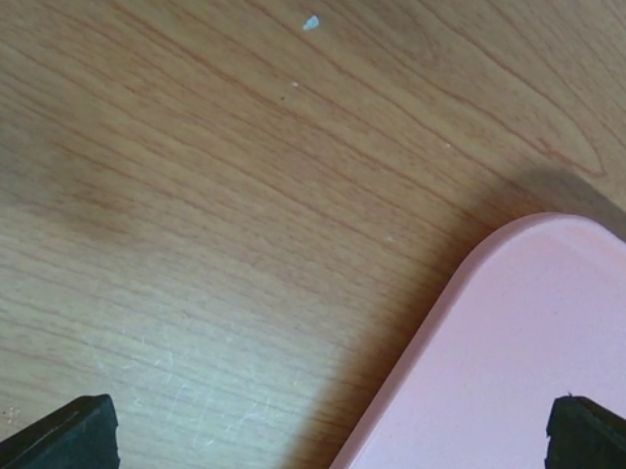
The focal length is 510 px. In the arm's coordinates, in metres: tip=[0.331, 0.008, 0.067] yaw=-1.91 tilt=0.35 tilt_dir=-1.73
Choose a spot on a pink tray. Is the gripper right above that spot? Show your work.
Pink tray: pixel (553, 309)
Going straight down, the gripper lands at: (265, 299)
Offset right in the picture ≈ 0.100 m
Offset up in the picture ≈ -0.020 m
Picture right, in the arm's axes = (cos(yaw), sin(yaw)) = (cos(-1.91), sin(-1.91)) = (-0.333, -0.943)
Picture up, in the arm's axes = (-sin(yaw), cos(yaw)) = (0.943, -0.333)
Move = offset right × picture right + offset up × picture up = 0.100 × (-0.333, -0.943) + (-0.020) × (0.943, -0.333) = (-0.052, -0.088) m
New position = tip + move = (0.331, 0.008) + (-0.052, -0.088) = (0.279, -0.080) m
Length of the move = √((-0.052)² + (-0.088)²) = 0.102 m
Lined up (within 0.02 m)? 0.102 ≥ 0.02, so no
